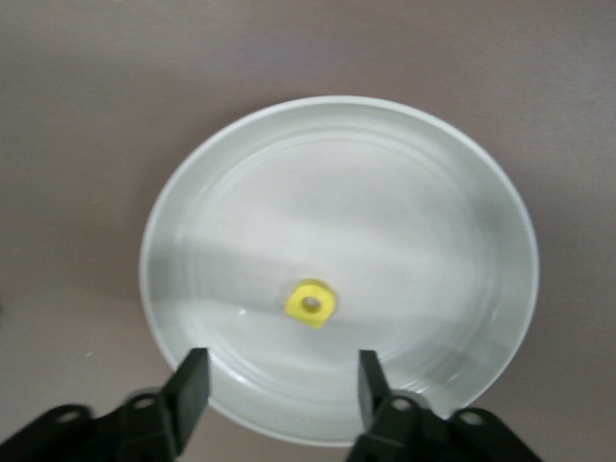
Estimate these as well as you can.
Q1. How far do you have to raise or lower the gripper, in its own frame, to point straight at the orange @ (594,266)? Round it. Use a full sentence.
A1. No orange in view, so I can't say.

